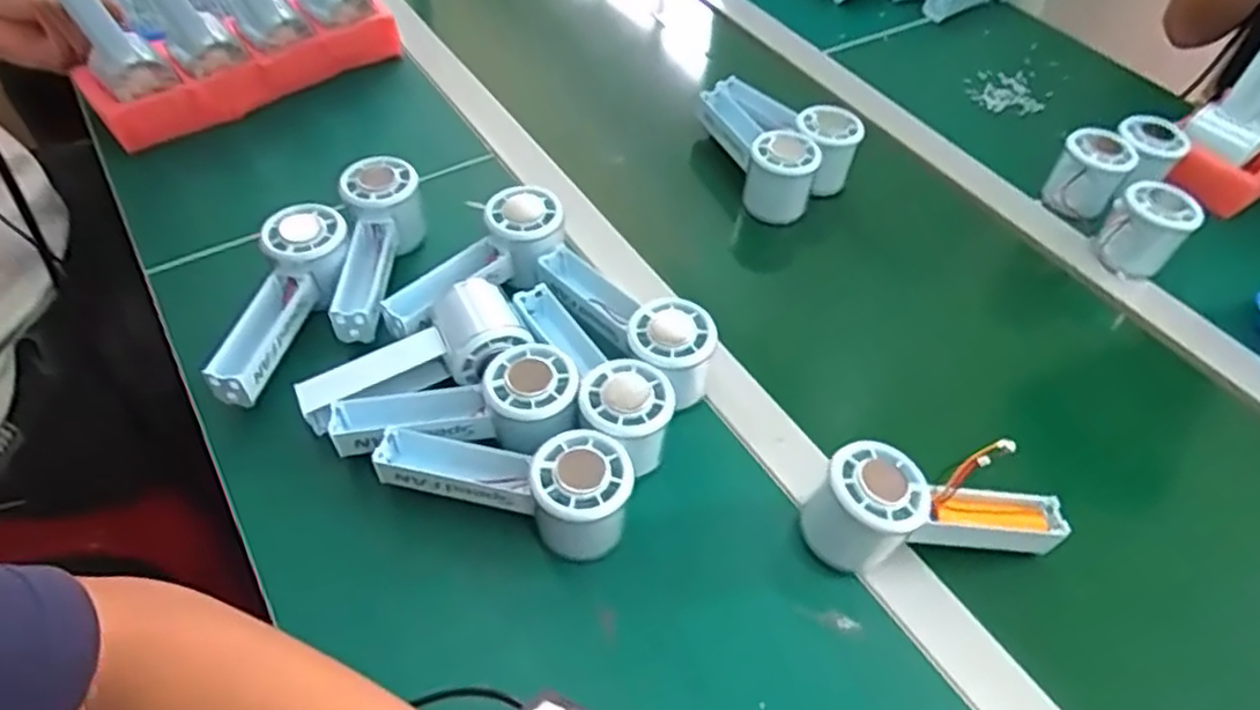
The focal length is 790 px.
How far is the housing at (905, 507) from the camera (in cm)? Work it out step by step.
Opposite edges: (798, 523), (1056, 497)
Physical size: about 15.1 cm
Apparent size = sqrt((1056 - 798)^2 + (523 - 497)^2) = 259 px
Depth = focal length * physical size / apparent size = 790 * 15.1 / 259 = 46.1 cm
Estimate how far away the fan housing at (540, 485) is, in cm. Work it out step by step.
Opposite edges: (385, 431), (624, 530)
Physical size: about 15.5 cm
Apparent size = sqrt((624 - 385)^2 + (530 - 431)^2) = 259 px
Depth = focal length * physical size / apparent size = 790 * 15.5 / 259 = 47.3 cm
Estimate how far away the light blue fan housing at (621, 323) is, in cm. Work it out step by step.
Opposite edges: (551, 251), (704, 396)
Physical size: about 14.9 cm
Apparent size = sqrt((704 - 551)^2 + (396 - 251)^2) = 211 px
Depth = focal length * physical size / apparent size = 790 * 14.9 / 211 = 55.8 cm
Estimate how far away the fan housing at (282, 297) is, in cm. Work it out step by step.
Opposite edges: (320, 203), (236, 406)
Physical size: about 15.0 cm
Apparent size = sqrt((320 - 236)^2 + (406 - 203)^2) = 220 px
Depth = focal length * physical size / apparent size = 790 * 15.0 / 220 = 53.9 cm
